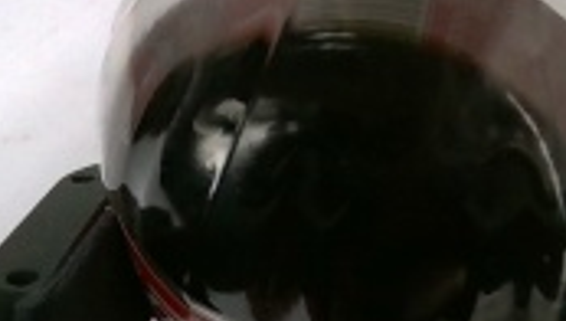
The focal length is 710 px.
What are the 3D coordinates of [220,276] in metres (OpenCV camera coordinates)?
(-0.006, 0.011, 0.070)

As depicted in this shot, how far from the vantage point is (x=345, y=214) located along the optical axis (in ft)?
0.213

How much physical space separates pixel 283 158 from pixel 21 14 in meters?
0.219

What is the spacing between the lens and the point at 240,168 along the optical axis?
67mm

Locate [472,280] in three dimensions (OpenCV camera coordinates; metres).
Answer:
(0.018, 0.011, 0.066)

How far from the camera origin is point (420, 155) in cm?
6.4

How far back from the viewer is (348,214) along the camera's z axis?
6.5 centimetres

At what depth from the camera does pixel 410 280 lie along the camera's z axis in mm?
65

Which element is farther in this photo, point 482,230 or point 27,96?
point 27,96

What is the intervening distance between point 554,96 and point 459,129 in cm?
1.0

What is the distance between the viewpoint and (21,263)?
79mm

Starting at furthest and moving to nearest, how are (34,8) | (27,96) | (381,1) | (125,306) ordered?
(34,8) > (27,96) > (125,306) > (381,1)

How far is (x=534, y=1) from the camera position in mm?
63

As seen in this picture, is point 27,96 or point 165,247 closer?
point 165,247

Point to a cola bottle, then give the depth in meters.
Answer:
(387, 185), 0.064 meters

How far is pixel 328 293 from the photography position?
6.6 centimetres
